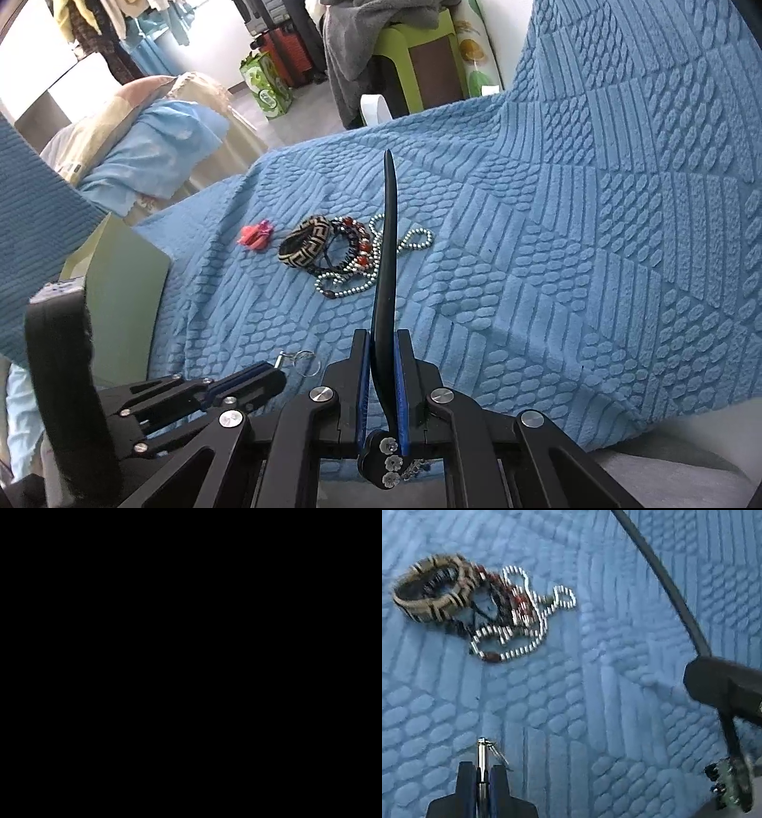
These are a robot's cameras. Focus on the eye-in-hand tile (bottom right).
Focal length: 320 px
Which lies at the greater depth: the spot at (600, 631) or the spot at (629, 777)?
=> the spot at (600, 631)
depth from camera for the spot at (657, 698)
=> approx. 22.8 centimetres
For this image, determine the depth of the spot at (615, 764).
=> approx. 18.1 centimetres
How much distance separates the camera from the spot at (408, 724)?
=> approx. 13.4 centimetres
Roughly how far is the spot at (600, 631) from the spot at (615, 764) in the actual scene?
=> approx. 9.6 centimetres
The spot at (696, 768) — depth?
=> approx. 21.4 centimetres
i need the depth for the spot at (579, 737)
=> approx. 17.9 centimetres
